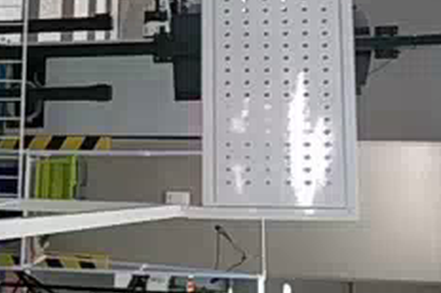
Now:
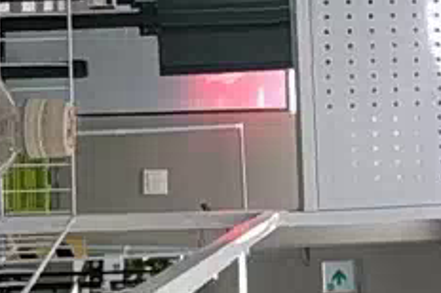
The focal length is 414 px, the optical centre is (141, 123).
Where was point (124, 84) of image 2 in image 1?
[153, 109]
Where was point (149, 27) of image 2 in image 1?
[161, 55]
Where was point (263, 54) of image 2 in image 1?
hidden
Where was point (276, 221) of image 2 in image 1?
[175, 212]
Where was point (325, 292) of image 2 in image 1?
out of view
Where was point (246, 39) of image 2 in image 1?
hidden
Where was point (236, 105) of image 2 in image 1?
hidden
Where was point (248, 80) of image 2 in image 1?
hidden
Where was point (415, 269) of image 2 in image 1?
out of view
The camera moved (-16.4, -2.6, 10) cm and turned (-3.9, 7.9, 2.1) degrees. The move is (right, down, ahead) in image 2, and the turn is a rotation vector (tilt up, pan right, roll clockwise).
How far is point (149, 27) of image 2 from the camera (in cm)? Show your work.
Same point in image 1: (161, 55)
Lens distortion: small
Corrected for the turn = (161, 55) rotated by (3.9, -7.9, -2.1) degrees = (101, 26)
Shift in x = 101 - 149 = -48 px
Pixels from centre = 101 - 141 = -40 px
Depth = (focal length * move right - pixels from centre * move ahead) / shift = (414 * (-16.4) - (-40) * 10) / (-48) = (-6789.6 - (-400)) / (-48) = -6389.6 / (-48) = 133.1 cm
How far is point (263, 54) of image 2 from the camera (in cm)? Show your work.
Same point in image 1: hidden, so can't triangulate
Estimated depth ≈ 141.3 cm
